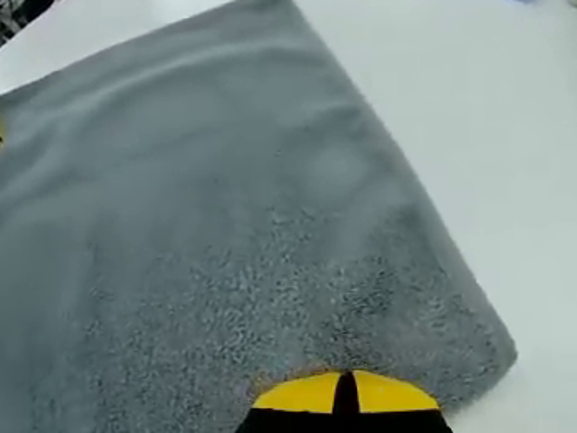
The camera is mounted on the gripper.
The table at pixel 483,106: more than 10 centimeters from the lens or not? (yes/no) yes
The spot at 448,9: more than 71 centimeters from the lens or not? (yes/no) no
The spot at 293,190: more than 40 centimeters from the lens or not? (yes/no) no
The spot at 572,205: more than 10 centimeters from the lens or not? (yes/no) yes
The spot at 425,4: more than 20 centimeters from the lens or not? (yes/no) yes
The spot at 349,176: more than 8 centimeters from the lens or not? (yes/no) yes
